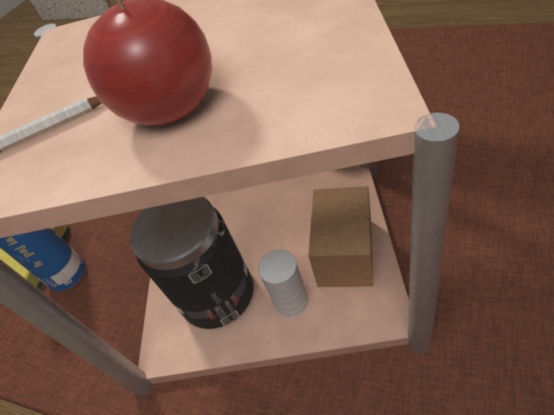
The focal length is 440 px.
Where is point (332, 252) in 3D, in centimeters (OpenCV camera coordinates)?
(5.3, 4.4, 42.4)

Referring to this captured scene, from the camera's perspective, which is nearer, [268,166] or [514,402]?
[268,166]

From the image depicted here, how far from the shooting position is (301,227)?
1.741ft

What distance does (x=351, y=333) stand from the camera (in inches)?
17.10

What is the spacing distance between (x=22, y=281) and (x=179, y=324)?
0.678ft

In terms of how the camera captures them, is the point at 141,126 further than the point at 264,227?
No

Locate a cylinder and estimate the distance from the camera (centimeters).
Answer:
(283, 282), 40.5 centimeters

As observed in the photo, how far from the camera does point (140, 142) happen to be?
0.27 meters

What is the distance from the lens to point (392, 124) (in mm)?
230

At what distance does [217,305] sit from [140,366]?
11.4cm

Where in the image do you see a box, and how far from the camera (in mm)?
[341, 237], 432 mm

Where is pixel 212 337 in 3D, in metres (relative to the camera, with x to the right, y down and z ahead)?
(-0.069, 0.138, 0.464)

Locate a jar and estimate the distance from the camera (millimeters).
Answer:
(193,261), 382 millimeters

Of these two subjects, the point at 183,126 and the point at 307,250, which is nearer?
the point at 183,126

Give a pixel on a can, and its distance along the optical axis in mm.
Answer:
(46, 257), 519 mm

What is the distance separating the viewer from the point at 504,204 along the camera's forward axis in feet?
1.67

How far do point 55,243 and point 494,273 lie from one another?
49.9 cm

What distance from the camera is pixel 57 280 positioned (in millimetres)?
546

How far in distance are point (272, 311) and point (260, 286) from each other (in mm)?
35

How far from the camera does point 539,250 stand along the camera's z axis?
0.46 meters

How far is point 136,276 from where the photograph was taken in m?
0.56
